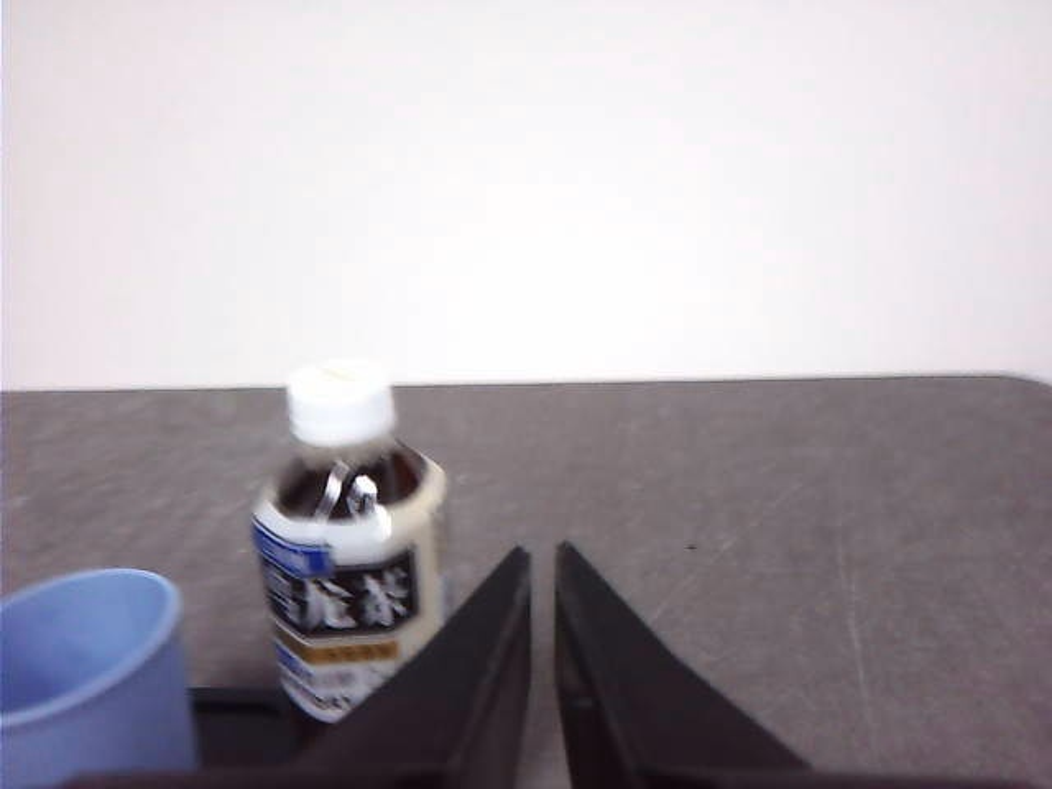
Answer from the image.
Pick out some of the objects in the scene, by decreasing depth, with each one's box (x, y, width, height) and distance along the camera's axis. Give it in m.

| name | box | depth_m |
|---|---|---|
| blue plastic cup | [0, 569, 197, 220] | 0.307 |
| brown bottle | [253, 360, 192, 363] | 0.216 |

